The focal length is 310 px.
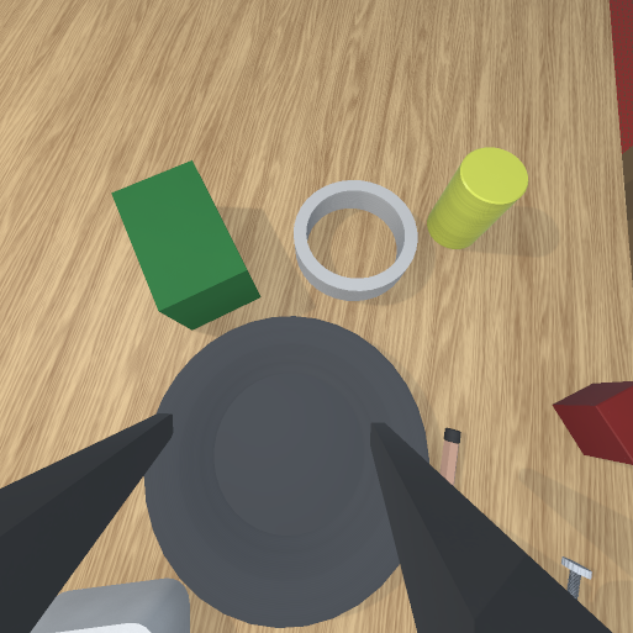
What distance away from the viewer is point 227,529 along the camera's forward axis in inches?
7.75

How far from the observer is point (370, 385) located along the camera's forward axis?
0.217 meters

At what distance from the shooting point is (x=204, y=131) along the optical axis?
28.8cm

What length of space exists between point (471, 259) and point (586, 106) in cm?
21.3

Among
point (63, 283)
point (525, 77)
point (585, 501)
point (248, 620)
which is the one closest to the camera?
point (248, 620)

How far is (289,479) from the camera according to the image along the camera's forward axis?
8.20 inches

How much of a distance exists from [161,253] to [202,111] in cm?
18.7

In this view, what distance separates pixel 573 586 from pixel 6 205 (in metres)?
0.509

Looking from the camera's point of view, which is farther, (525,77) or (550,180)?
(525,77)

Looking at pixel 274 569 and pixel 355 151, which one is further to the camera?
pixel 355 151

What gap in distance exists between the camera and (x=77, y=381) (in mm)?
227

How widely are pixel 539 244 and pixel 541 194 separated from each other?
0.051 meters

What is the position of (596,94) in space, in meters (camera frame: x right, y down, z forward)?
(0.279, -0.222, 0.304)

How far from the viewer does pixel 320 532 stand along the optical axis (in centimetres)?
20.0

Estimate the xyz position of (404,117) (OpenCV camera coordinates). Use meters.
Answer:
(0.085, -0.193, 0.295)

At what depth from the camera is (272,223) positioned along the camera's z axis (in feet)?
0.864

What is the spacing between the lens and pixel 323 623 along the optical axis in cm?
19.1
